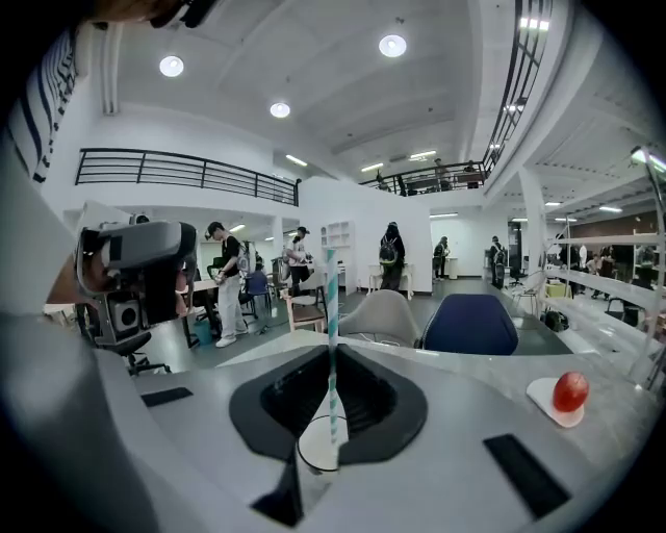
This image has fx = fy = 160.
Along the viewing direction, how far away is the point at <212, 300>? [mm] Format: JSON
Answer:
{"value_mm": 2033}
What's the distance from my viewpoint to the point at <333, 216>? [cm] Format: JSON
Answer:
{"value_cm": 424}
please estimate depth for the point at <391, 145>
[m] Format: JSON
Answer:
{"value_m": 5.54}
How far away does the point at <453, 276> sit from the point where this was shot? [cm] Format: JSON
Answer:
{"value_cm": 457}
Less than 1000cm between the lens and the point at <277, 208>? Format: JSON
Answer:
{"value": true}
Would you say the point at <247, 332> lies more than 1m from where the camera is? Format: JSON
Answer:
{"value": true}
